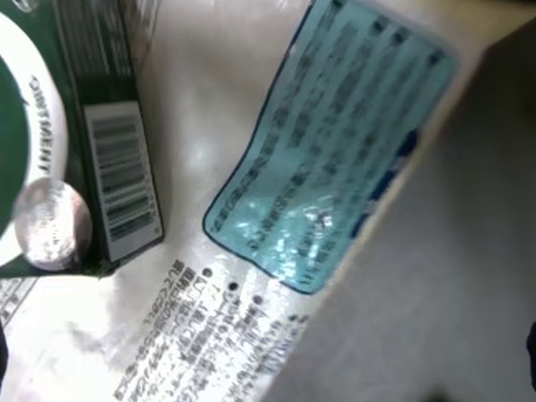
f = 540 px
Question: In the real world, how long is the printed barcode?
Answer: Roughly 3.0 centimeters.

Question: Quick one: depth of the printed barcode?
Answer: Roughly 11.1 centimeters from the viewpoint.

